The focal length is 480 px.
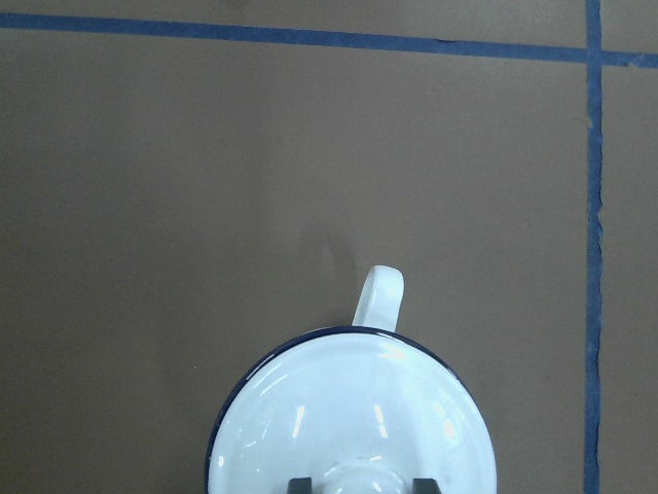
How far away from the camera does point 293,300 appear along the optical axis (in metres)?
0.287

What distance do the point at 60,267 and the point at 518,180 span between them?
284 millimetres

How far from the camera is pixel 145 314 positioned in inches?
11.20

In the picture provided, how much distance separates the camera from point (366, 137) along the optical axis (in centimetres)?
29.7

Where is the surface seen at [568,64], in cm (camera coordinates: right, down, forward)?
(15.2, -11.8, 30.3)

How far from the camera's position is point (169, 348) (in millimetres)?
283

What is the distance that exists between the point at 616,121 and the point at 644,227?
69 mm

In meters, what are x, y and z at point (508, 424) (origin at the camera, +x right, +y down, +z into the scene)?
(0.107, 0.105, 0.285)

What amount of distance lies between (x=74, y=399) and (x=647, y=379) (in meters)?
0.343

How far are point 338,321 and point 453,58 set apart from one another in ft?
0.593

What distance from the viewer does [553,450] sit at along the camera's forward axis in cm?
28.4

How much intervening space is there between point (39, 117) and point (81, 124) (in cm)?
2.6

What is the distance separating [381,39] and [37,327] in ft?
0.899

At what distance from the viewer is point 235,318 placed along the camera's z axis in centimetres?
28.6

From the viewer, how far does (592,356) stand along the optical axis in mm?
289

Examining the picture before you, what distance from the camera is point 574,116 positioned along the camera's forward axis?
301 mm

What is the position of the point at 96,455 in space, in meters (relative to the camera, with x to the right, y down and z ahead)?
(-0.135, 0.120, 0.277)

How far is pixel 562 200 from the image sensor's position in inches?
11.66
